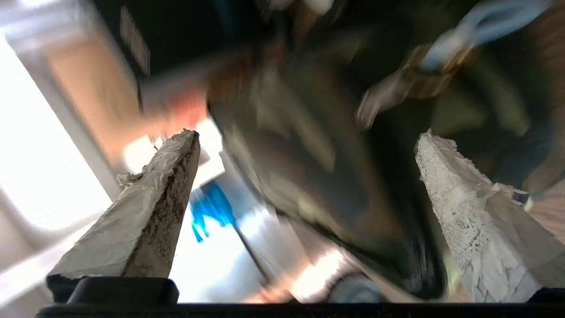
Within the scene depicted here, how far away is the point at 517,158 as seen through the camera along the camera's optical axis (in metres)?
0.261

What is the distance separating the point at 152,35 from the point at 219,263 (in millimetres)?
2712

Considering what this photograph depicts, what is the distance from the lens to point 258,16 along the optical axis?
0.435 m

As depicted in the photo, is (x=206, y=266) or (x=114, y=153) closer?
(x=114, y=153)

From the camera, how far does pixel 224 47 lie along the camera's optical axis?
41.3 centimetres

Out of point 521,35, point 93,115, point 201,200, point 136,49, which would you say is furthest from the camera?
point 201,200

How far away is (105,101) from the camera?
57.0cm

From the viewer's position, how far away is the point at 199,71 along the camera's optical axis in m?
0.408

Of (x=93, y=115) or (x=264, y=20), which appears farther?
(x=93, y=115)

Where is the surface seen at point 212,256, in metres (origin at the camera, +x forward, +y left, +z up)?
(2.733, 0.701, -0.942)

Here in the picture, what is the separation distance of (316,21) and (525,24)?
25.4cm

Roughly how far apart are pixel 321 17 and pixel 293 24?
6.0cm

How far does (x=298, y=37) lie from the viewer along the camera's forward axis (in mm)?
450

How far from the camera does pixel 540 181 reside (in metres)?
0.260

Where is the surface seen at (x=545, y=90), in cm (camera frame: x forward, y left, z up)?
(22.4, -20.9, 5.6)

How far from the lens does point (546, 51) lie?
21.2 cm

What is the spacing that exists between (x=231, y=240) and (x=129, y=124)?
2.404m

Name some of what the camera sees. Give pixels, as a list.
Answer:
- blurred bag [309, 186]
